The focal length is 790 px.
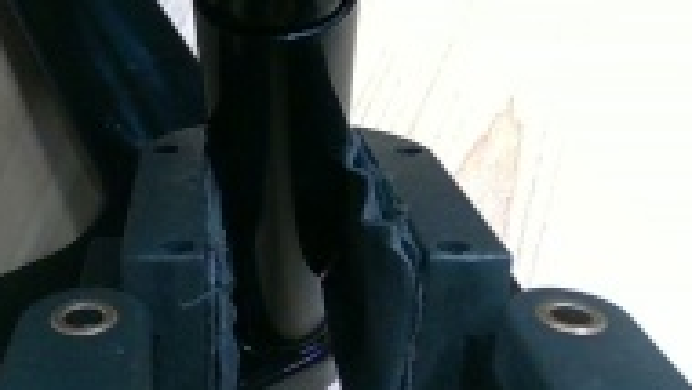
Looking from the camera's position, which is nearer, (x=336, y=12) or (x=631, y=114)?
(x=336, y=12)

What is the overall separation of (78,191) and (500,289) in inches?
3.89

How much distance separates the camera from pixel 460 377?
8.5 cm

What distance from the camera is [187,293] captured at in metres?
0.079

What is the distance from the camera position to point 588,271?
5.90 inches

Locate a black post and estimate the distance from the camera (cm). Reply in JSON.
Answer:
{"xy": [278, 16], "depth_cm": 7.9}

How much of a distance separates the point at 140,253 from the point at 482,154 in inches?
3.90

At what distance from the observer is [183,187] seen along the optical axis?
0.302ft

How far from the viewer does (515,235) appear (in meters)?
0.153

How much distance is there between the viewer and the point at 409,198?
0.302ft

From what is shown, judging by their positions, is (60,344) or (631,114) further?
(631,114)

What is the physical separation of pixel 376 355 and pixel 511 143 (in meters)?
0.086

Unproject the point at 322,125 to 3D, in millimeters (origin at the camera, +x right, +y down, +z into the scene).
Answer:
(-3, -8, 91)

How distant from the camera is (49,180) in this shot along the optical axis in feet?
0.505

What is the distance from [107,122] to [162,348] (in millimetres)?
85

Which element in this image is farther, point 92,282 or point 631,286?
point 631,286

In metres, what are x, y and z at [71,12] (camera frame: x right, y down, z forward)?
(-0.061, -0.041, 0.170)

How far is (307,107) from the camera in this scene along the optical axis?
0.088 metres
